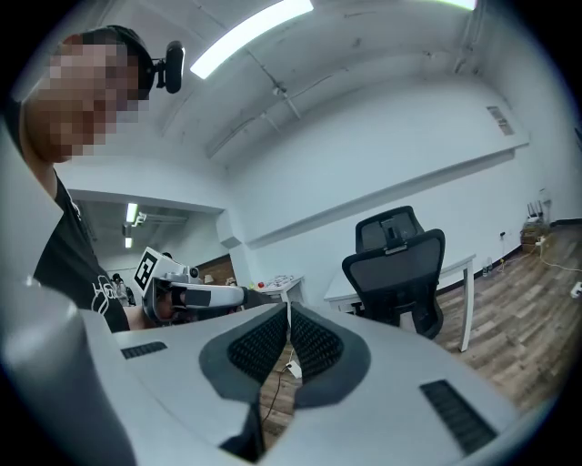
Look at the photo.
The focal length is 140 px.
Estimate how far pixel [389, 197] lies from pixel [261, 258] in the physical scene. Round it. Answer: 2.0 metres
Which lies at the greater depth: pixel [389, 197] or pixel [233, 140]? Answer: pixel [233, 140]
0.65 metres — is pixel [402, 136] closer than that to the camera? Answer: nope
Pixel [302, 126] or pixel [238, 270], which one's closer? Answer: pixel [302, 126]
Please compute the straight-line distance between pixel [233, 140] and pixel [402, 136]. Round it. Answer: 2.4 metres
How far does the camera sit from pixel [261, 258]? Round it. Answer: 2.2 metres
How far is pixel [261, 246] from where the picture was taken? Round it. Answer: 2.1 metres
